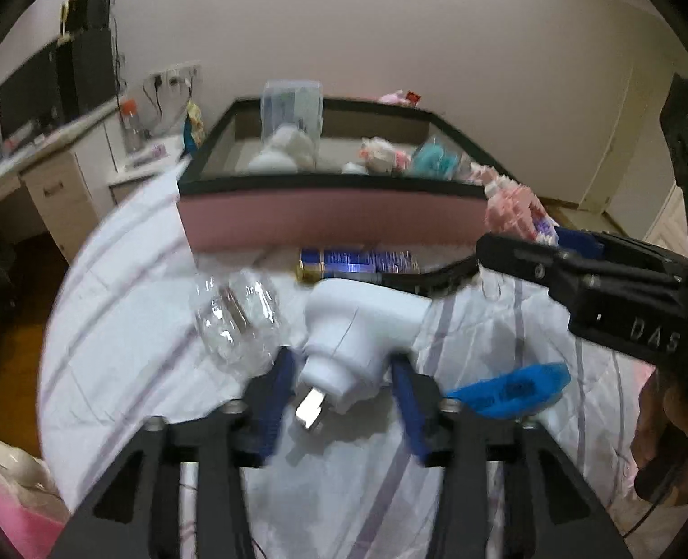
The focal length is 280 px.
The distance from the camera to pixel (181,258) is 17.6 centimetres.
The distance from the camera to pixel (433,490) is 9.8 centimetres.
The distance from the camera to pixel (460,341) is 15.9 centimetres.
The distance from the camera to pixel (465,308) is 17.7 centimetres.
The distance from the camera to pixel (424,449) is 6.6 centimetres.
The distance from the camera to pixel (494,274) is 20.4 centimetres.
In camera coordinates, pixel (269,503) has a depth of 8.8 centimetres.
